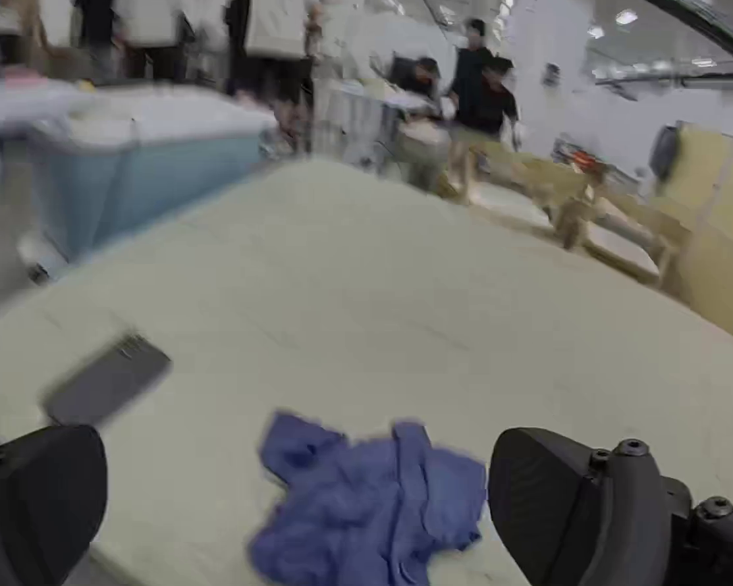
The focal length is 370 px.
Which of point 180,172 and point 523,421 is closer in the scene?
point 523,421

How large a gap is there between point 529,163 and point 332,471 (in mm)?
1209

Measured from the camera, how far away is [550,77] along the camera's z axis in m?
5.330

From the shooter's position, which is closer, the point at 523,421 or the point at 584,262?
the point at 523,421

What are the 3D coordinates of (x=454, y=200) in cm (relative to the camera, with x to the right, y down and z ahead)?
(34.5, -34.5, 139.0)

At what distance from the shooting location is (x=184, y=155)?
2.180 ft

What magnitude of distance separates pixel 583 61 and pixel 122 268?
7326 mm

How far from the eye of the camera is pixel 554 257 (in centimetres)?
108.5

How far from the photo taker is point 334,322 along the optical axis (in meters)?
0.528

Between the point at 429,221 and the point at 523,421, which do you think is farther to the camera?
the point at 429,221

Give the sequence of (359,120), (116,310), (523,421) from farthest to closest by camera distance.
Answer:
(359,120) → (523,421) → (116,310)

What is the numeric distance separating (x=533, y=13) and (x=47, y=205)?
7.245 m

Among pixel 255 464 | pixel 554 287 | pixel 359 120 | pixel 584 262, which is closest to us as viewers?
pixel 255 464

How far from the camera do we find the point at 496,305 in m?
0.721

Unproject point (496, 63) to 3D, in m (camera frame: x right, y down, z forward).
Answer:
(1.221, -1.933, 2.759)

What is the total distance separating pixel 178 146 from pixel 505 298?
0.736 meters

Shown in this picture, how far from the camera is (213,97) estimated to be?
0.806 metres

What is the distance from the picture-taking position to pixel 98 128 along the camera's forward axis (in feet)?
1.521

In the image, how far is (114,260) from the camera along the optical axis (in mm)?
456

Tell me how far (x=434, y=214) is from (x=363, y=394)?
0.693 m

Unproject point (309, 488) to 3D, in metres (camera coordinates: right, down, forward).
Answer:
(-0.044, 0.175, 0.304)

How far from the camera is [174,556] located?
229 mm

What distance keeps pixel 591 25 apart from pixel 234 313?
7.469m
